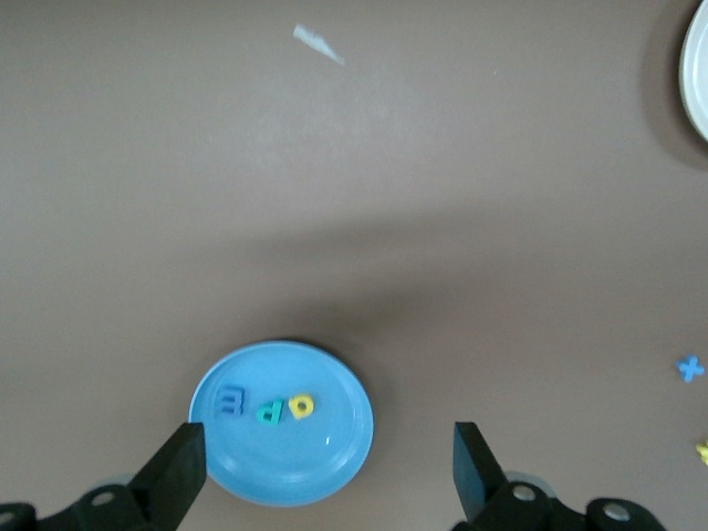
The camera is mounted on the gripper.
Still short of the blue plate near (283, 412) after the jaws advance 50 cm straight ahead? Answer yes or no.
no
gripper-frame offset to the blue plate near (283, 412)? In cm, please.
left: 7.2 cm, down: 12.2 cm, forward: 30.2 cm
